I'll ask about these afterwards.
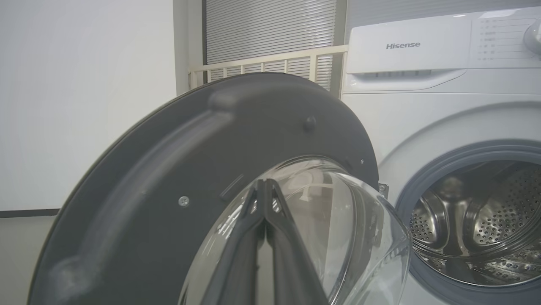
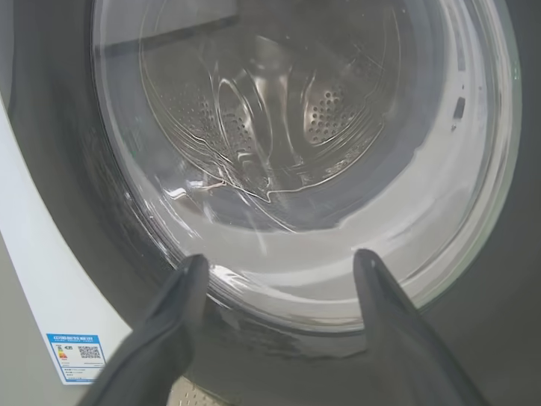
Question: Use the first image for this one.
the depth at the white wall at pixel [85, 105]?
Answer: ~107.7 centimeters

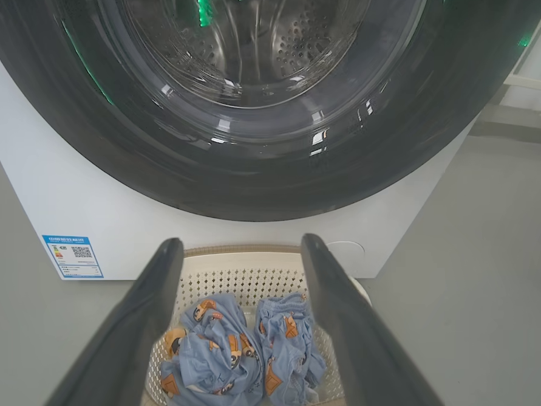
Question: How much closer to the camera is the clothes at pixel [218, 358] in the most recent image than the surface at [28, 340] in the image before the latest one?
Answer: 24.5 centimeters

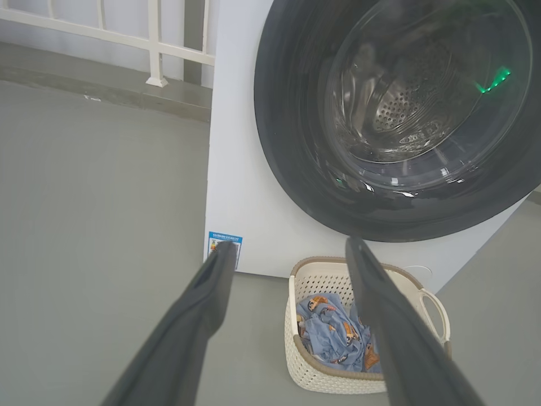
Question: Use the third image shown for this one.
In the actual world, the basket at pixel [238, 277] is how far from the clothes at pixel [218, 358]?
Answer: ~13.0 centimeters

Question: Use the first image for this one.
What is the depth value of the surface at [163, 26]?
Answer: ~110.3 centimeters

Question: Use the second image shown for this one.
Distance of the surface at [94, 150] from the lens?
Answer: ~34.4 centimeters

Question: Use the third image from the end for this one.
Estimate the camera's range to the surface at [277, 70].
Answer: ~38.0 centimeters

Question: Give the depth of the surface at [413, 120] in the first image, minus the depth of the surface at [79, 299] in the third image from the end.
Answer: -10.3 centimeters

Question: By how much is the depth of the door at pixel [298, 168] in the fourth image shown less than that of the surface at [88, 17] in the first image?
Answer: 57.1 centimeters

